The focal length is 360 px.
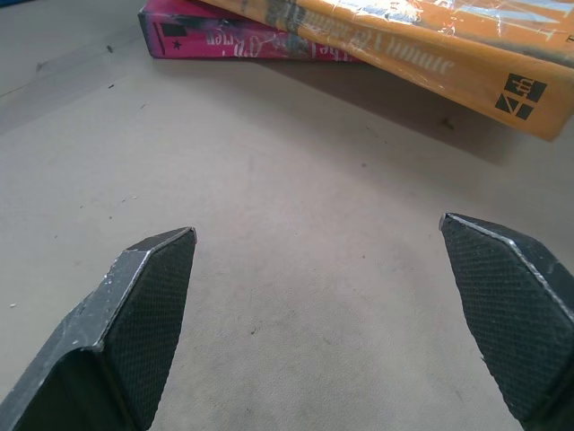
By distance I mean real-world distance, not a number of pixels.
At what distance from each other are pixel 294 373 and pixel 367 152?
109mm

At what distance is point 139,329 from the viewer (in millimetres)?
67

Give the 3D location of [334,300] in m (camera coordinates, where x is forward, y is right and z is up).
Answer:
(0.128, 0.017, -0.030)

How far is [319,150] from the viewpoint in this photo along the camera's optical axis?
17.8cm

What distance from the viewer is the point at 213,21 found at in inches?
8.73

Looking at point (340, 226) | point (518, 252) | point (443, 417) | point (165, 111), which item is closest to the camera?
point (518, 252)

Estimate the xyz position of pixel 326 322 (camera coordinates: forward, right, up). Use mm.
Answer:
(123, 14, -37)

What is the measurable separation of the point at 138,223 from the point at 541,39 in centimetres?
17.7

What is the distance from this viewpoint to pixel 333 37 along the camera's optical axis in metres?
0.180

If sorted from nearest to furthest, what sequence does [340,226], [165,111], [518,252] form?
[518,252] < [340,226] < [165,111]

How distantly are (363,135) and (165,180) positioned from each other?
101 millimetres

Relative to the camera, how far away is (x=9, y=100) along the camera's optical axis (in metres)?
0.221

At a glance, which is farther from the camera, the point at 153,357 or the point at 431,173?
the point at 431,173

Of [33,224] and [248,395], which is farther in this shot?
[33,224]

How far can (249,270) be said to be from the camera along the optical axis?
0.450 ft

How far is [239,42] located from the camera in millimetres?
226

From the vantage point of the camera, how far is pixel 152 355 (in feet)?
0.235

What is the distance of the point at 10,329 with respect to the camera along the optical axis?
4.82 inches

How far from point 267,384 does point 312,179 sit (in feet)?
0.299

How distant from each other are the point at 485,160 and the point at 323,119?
0.271 ft

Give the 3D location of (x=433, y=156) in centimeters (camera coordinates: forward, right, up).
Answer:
(16.9, 7.0, 2.9)

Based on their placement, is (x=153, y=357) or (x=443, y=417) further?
(x=443, y=417)

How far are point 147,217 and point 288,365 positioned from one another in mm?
87
